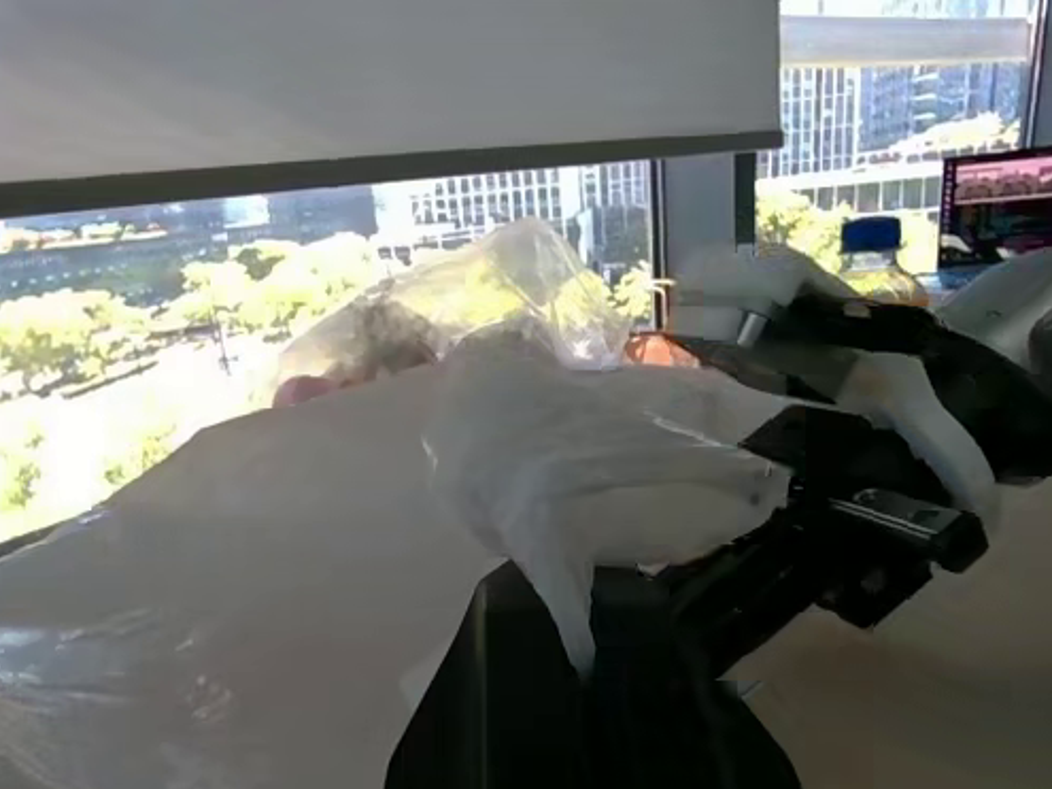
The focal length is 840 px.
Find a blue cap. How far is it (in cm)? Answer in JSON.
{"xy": [874, 232], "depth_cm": 48.3}
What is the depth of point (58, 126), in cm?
67.6
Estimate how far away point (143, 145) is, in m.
0.719
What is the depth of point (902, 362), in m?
0.217
